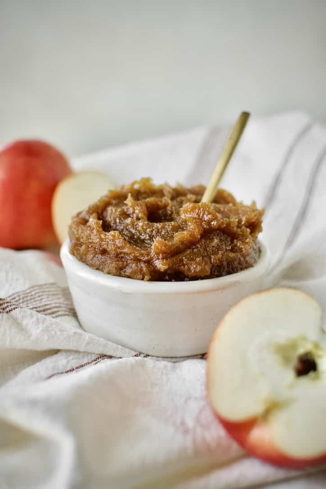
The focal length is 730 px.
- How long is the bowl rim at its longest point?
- ~3.6 inches
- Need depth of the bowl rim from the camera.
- ~13.2 inches
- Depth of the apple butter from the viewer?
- ~13.9 inches
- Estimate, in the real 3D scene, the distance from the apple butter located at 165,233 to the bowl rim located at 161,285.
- ~1.2 inches
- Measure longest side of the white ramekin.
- ~3.5 inches
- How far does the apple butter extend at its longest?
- ~3.6 inches
